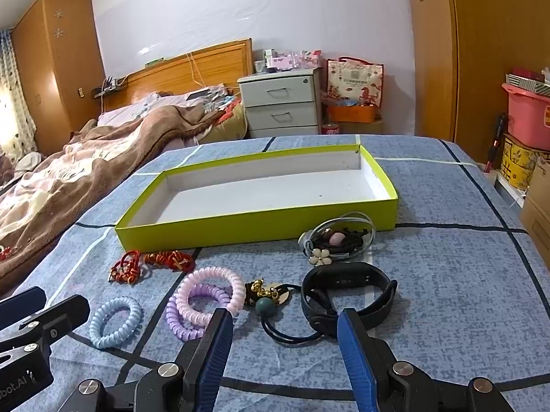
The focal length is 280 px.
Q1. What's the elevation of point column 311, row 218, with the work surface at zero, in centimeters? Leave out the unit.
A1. 2.1

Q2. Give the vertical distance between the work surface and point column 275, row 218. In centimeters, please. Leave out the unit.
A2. 2.4

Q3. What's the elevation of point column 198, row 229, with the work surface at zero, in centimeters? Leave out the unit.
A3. 2.0

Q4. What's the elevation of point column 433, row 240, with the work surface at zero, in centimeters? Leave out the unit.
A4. 0.0

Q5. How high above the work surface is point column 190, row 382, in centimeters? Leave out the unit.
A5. 8.0

